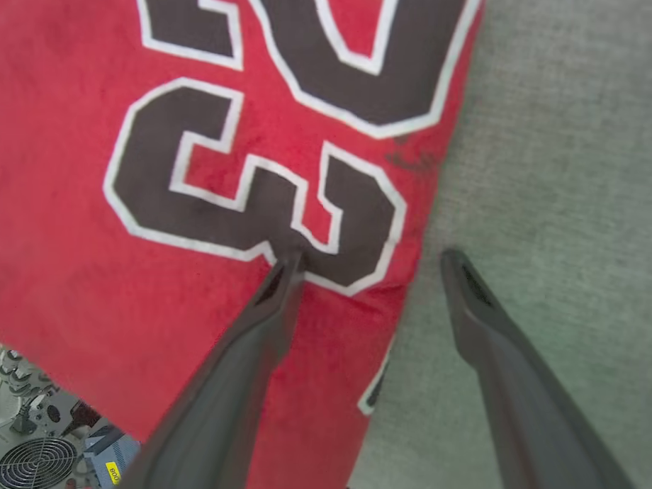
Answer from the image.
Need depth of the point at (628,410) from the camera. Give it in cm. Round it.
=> 9
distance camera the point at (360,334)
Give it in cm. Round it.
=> 11
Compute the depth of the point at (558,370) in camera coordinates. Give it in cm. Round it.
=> 9
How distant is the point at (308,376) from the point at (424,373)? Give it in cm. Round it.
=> 4
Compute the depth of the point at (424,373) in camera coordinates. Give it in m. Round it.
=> 0.11
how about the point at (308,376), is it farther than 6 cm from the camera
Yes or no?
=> yes
